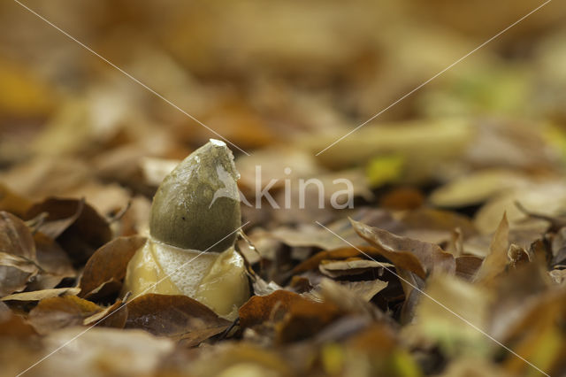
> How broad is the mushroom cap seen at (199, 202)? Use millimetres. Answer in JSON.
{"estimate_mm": 33}
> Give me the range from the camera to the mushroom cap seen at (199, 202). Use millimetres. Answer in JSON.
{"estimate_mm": 338}
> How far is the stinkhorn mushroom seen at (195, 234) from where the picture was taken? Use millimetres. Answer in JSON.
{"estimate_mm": 344}
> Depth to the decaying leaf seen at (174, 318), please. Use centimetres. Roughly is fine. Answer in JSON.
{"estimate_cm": 34}
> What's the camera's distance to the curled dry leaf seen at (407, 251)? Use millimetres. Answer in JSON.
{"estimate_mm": 326}
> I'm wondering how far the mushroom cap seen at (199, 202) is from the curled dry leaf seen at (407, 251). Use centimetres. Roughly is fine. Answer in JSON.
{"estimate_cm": 8}
